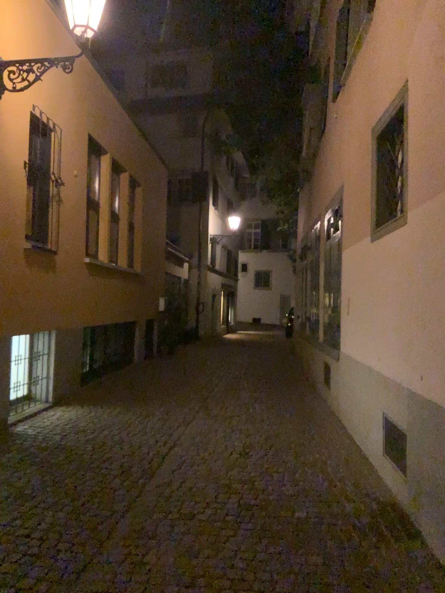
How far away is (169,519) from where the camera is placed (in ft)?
11.3

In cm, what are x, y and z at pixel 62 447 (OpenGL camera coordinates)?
(-154, -152, -481)

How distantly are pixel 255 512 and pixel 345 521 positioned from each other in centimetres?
63

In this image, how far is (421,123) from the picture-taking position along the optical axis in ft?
11.2

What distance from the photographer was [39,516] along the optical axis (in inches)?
133

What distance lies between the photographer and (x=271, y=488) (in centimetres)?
397

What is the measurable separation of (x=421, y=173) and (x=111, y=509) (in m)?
3.22

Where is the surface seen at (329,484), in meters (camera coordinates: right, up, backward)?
(0.88, -1.59, -4.07)

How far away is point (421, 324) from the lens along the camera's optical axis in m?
3.26

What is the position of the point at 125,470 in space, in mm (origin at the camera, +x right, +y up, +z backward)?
(-843, -1575, -4336)

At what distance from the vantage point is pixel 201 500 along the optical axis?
12.3 feet

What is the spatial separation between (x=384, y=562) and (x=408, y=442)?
925mm

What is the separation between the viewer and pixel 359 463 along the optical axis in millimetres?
4582

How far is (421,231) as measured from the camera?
3.32 metres

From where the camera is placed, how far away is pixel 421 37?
3396 mm
